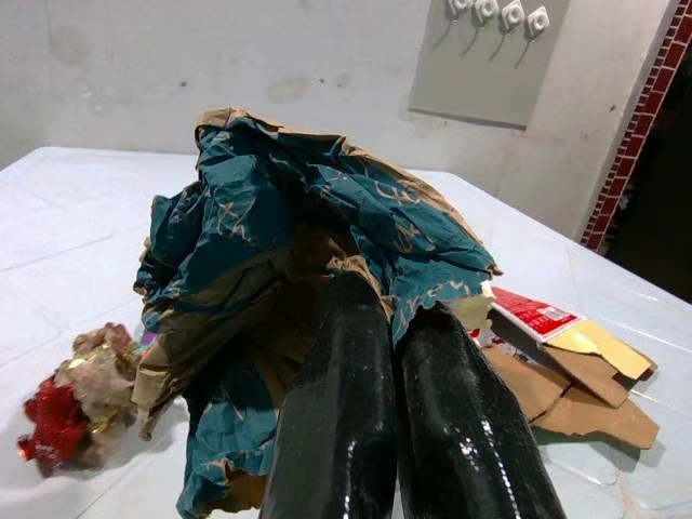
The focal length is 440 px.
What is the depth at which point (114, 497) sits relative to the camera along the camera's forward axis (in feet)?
0.62

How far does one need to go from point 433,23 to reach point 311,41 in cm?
23.7

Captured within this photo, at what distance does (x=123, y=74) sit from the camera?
2.336ft

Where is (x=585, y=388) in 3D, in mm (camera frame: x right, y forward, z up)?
(161, 296, -85)

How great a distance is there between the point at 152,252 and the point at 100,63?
74.4cm

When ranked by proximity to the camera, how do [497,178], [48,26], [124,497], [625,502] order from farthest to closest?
[497,178]
[48,26]
[625,502]
[124,497]

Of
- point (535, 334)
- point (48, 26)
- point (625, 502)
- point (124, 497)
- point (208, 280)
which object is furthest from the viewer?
point (48, 26)

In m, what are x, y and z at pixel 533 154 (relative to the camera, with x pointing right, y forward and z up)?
(0.429, 1.009, 0.251)

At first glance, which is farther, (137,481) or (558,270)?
(558,270)

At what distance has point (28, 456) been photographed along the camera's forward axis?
0.20 metres

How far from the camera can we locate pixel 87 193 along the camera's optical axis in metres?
0.54

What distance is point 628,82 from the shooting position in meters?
1.01

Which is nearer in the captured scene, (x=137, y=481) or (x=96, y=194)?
(x=137, y=481)

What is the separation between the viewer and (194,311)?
0.11m

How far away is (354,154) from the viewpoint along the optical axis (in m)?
0.10

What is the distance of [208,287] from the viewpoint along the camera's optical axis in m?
0.11

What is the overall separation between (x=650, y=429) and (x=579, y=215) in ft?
3.28

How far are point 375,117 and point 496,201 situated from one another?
29.1 centimetres

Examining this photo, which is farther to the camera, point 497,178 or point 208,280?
point 497,178

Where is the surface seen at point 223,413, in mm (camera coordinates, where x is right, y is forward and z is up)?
(-34, 121, -42)

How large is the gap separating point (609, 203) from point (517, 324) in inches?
38.11

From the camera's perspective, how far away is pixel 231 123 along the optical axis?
0.11 metres

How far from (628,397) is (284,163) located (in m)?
0.32
